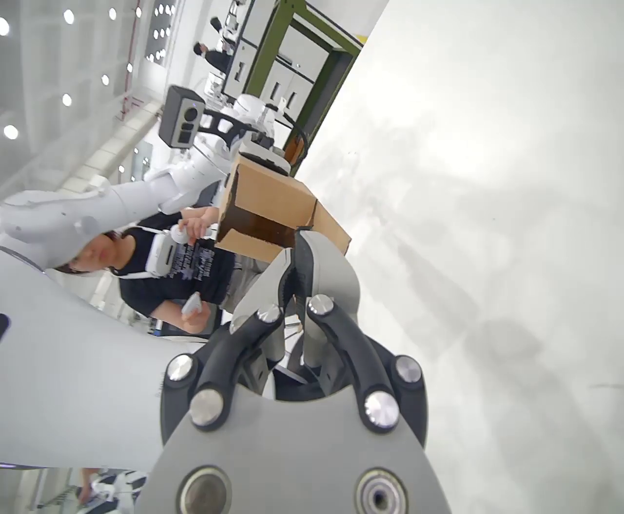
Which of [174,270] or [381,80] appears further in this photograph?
[174,270]

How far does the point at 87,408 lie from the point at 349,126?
62.7 centimetres

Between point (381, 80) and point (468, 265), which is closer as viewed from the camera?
point (468, 265)

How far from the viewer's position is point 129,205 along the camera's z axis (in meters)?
0.496

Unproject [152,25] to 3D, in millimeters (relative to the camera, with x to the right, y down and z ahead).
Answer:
(-3174, -4776, 4628)

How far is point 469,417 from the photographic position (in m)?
0.186

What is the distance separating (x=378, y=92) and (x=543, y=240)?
36.4 centimetres

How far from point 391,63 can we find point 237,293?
2.749 ft

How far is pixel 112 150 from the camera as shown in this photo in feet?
14.997

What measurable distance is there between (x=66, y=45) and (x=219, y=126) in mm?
5811

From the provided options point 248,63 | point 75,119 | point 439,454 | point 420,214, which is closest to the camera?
point 439,454

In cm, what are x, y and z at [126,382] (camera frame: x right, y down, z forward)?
(-24.8, 19.7, 31.8)

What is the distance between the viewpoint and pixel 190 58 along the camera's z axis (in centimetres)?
487.0

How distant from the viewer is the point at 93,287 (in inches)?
146.75

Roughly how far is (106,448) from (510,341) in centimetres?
48.6

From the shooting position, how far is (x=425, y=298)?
0.253 metres

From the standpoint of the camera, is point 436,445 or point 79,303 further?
point 79,303

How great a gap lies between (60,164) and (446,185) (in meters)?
5.947

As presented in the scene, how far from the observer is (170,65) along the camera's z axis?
16.199 feet

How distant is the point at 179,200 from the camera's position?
1.772 feet

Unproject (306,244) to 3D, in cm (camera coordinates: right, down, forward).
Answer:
(0.2, -0.1, 10.7)

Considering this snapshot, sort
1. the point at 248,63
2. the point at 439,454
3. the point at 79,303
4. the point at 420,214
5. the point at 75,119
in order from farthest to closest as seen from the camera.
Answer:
the point at 75,119 → the point at 248,63 → the point at 79,303 → the point at 420,214 → the point at 439,454

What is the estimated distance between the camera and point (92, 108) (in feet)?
14.502
